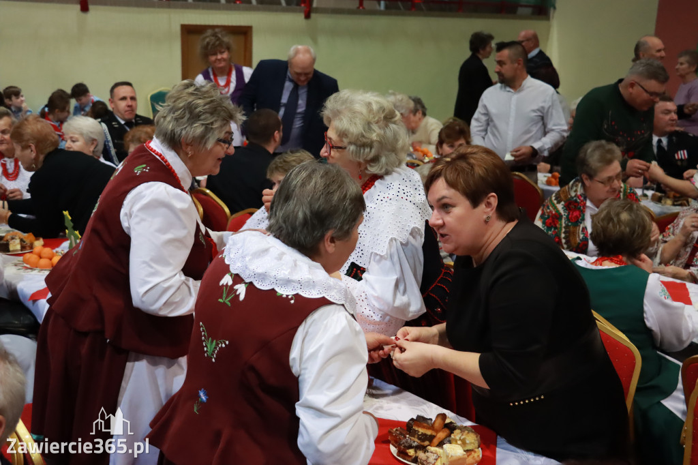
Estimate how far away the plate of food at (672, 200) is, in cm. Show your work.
Edge pixels: (650, 197), (689, 201)
Actual size ≈ 29.2 cm
Size in pixels = √((689 - 650)² + (201 - 197)²) = 39 px
Focal length ≈ 640 px
Distance = focal length × actual size / size in pixels = 640 × 29.2 / 39 = 479.2 cm
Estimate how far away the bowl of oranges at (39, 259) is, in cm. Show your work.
Edge pixels: (23, 254), (57, 262)
Actual size ≈ 17.3 cm
Size in pixels = √((57 - 23)² + (262 - 254)²) = 35 px
Distance = focal length × actual size / size in pixels = 640 × 17.3 / 35 = 316.3 cm
